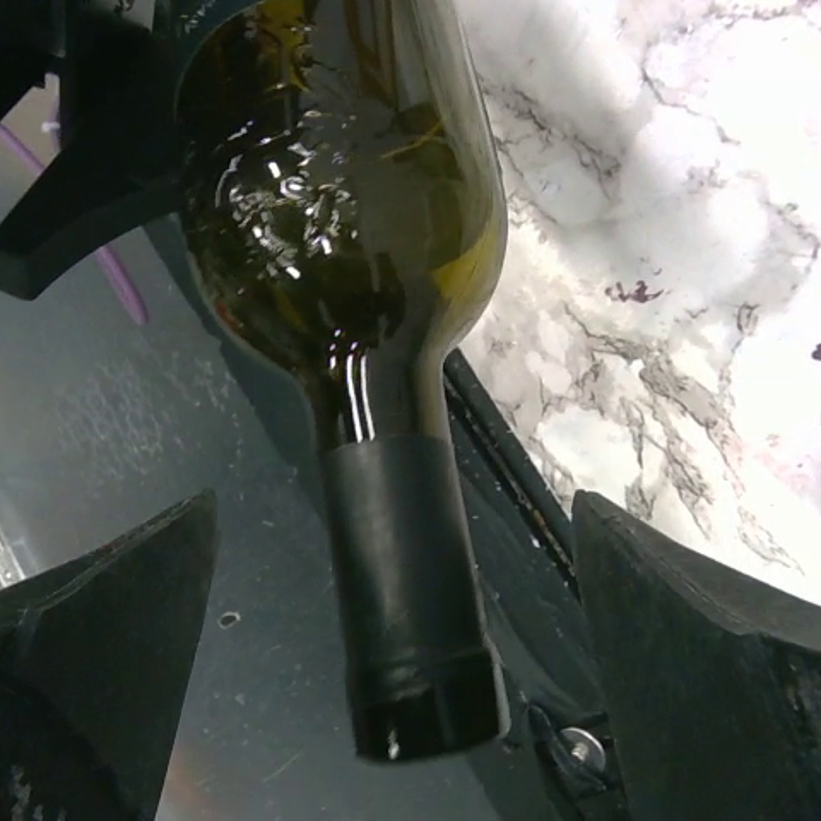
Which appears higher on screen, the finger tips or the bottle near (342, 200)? the bottle near (342, 200)
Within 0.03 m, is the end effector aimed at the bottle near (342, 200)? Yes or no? no
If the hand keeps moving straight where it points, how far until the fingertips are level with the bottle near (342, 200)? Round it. about 3 cm
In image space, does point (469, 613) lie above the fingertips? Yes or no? no
